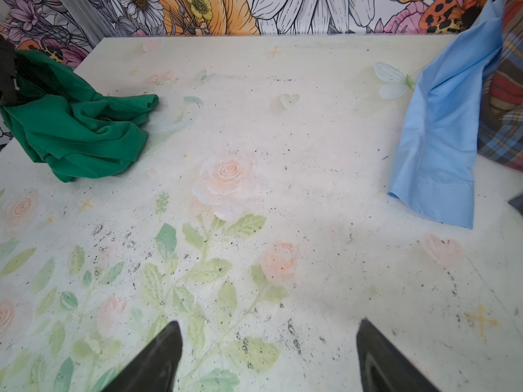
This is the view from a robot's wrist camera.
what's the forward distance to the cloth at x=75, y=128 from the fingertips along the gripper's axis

271 millimetres

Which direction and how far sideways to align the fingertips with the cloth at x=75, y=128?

Left 275 millimetres

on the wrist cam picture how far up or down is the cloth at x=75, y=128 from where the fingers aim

Up 38 millimetres

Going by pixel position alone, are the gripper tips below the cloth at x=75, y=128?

Yes

